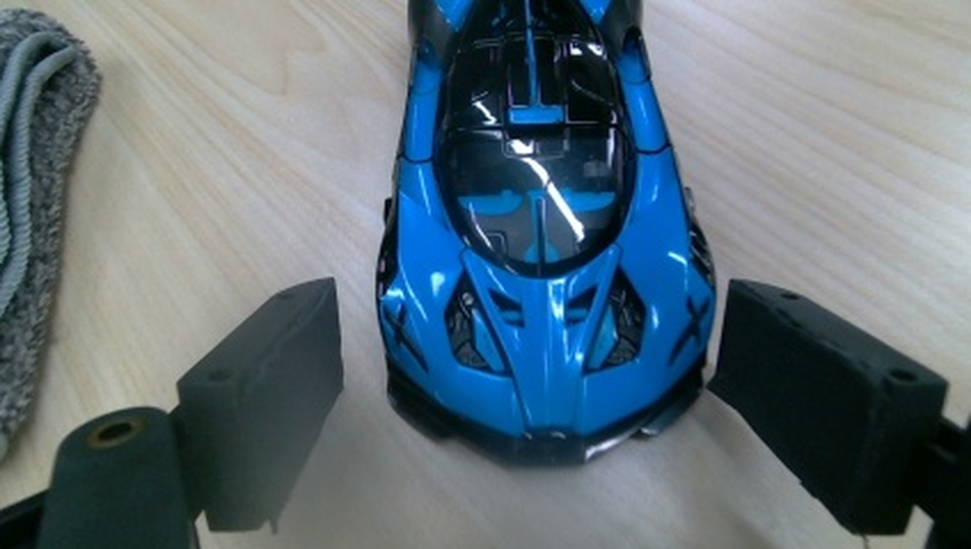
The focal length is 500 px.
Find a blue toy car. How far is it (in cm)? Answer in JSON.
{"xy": [548, 273], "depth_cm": 9.9}
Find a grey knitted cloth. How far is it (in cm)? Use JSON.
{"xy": [49, 74], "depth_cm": 14.9}
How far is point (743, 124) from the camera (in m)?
0.147
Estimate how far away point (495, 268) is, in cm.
10.1
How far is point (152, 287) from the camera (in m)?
0.130
